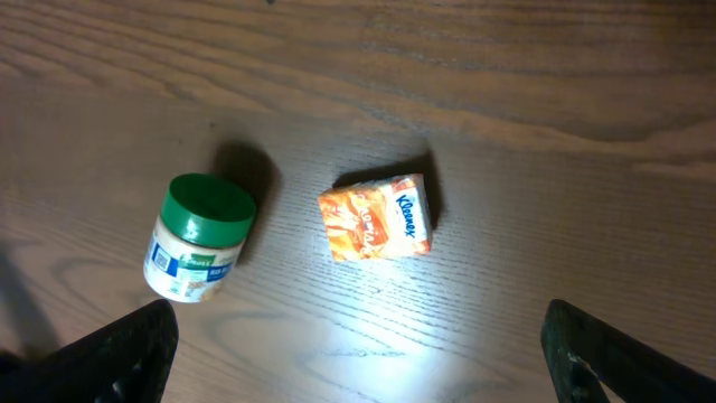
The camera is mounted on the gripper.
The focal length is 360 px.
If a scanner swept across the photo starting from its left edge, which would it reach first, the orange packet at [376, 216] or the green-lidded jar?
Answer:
The green-lidded jar
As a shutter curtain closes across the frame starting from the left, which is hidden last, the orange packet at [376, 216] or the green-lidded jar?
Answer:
The orange packet
